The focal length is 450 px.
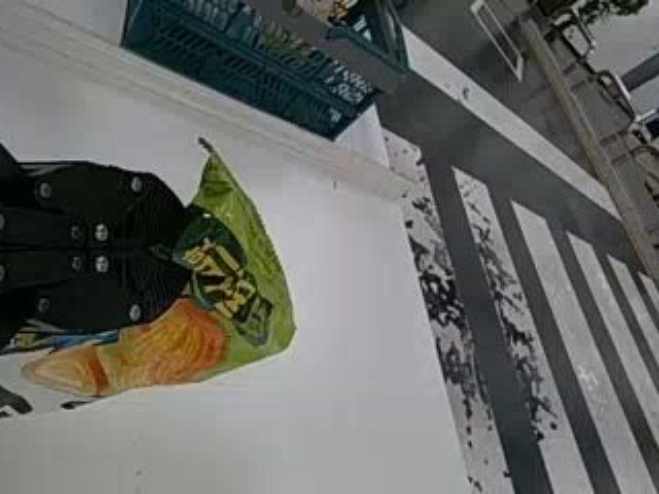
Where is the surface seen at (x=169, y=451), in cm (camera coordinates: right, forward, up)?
(-11.8, 33.1, -15.2)

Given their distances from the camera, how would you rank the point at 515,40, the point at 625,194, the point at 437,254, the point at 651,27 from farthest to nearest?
the point at 651,27 > the point at 515,40 > the point at 625,194 > the point at 437,254

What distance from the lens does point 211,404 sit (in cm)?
36.8

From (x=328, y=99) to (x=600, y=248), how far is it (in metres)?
4.661

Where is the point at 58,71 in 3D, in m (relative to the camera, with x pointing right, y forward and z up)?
(-0.255, 0.417, 0.166)

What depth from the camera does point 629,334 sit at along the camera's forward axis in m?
3.766

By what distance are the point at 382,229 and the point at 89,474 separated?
45.9 centimetres

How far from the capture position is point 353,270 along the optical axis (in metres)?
0.564

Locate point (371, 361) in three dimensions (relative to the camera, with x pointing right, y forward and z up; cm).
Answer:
(4.8, 51.1, -13.1)

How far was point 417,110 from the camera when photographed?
2.904 meters

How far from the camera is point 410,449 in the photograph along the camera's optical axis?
490mm

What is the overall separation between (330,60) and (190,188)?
0.230 metres

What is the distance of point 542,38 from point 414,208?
6.793 meters

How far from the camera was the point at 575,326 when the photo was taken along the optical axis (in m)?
3.049

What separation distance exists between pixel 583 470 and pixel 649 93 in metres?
13.659

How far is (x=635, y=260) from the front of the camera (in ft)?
17.103

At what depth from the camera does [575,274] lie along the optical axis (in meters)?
3.517

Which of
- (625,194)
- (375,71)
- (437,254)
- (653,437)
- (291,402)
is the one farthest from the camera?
(625,194)

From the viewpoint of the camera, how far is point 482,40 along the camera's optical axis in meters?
5.055

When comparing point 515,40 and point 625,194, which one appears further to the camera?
point 515,40

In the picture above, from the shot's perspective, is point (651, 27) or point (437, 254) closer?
point (437, 254)

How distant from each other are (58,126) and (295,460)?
362mm
